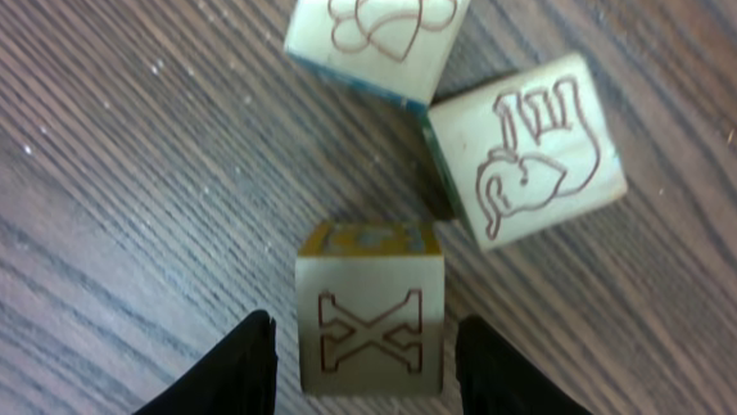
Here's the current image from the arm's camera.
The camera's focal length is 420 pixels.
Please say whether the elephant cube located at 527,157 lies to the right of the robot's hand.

Yep

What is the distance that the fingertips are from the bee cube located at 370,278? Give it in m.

0.019 metres

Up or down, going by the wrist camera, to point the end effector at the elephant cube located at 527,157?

Up

